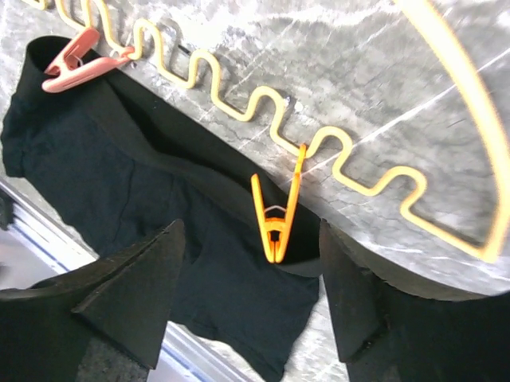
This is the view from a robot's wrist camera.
1. Suppose the orange clip located at (275, 248) and the pink clip located at (68, 65) switched positions. On which side of the orange clip located at (275, 248) would the pink clip located at (68, 65) then be, right or left?
right
2. Suppose the pink clip located at (68, 65) gets towed away from the orange clip located at (275, 248). Which side of the pink clip located at (68, 65) is at the back, right or left?
right
